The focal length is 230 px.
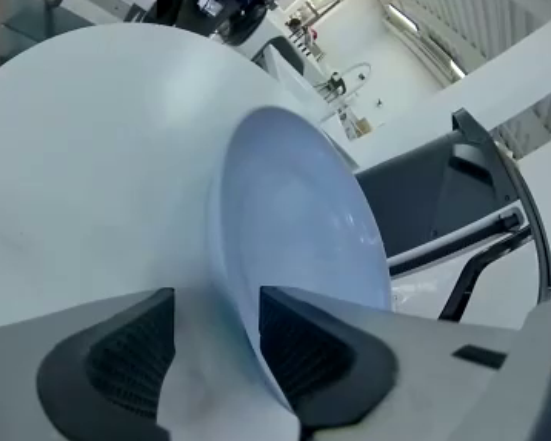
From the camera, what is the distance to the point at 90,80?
9.1 cm

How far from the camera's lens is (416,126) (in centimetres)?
112.4

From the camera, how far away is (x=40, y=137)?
68 millimetres

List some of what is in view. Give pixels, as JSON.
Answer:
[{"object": "plate", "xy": [300, 200]}]

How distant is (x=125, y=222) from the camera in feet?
0.333

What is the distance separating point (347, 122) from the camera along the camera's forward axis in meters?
1.690

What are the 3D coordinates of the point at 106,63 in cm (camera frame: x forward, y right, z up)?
(10.1, -10.5, 10.0)

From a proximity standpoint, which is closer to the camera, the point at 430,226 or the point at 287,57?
the point at 430,226

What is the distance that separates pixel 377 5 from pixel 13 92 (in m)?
6.993

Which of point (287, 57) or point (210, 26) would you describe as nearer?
point (210, 26)

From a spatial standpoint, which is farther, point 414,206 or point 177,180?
point 414,206

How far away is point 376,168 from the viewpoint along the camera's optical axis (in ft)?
2.695

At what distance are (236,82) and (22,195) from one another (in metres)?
0.223

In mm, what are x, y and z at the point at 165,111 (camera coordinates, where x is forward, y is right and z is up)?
(135, -74, 75)

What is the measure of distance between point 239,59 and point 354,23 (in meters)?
6.421

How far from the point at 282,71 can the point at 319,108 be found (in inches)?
11.56

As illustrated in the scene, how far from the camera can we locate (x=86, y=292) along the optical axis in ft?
0.263

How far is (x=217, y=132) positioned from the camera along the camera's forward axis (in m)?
0.175
